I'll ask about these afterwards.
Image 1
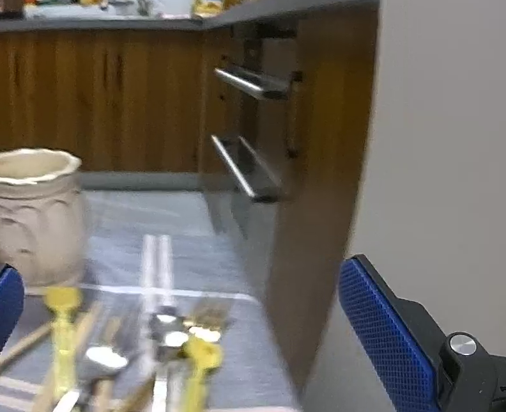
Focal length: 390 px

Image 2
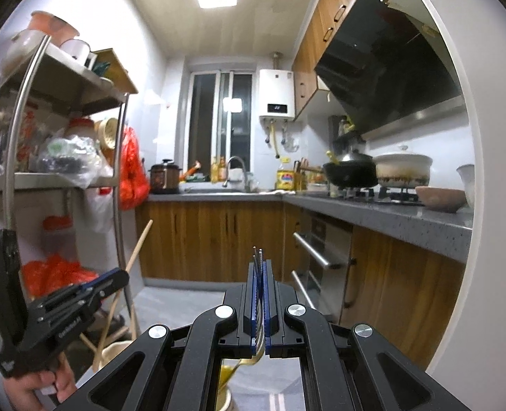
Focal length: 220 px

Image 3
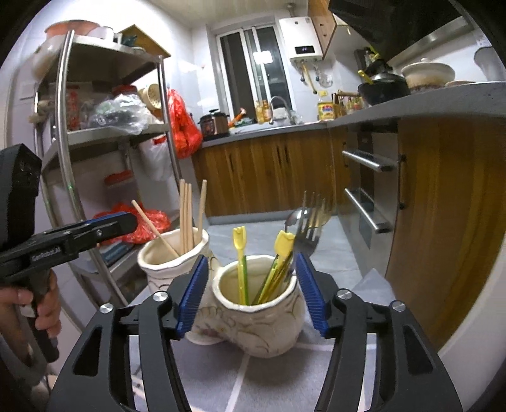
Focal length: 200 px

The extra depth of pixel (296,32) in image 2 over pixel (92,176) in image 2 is 987mm.
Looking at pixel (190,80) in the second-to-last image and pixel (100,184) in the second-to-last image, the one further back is pixel (190,80) in the second-to-last image.
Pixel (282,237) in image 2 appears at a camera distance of 1611mm.
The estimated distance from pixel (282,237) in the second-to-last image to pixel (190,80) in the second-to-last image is 2057mm.
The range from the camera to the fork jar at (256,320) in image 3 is 144mm.
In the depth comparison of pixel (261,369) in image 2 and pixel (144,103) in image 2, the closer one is pixel (261,369) in image 2.
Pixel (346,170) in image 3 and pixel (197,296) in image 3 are 1186mm apart.
